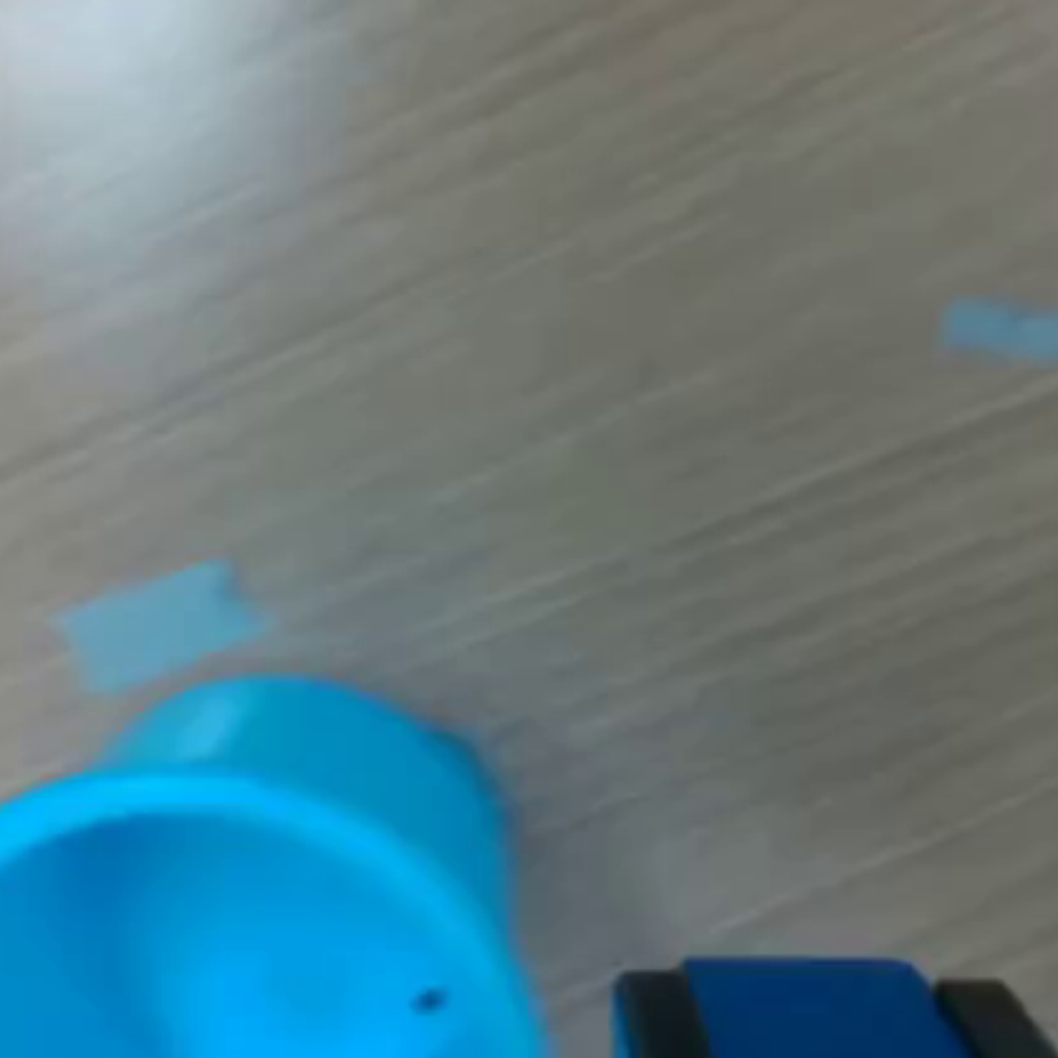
Q1. After exchanging the two side halves of this picture, would the left half contain the blue cup?
[A] yes
[B] no
A1. B

Q2. To move the blue cup toward the frame edge it is already nearest, should the wrist yaw left or right?
[A] left
[B] right
A2. B

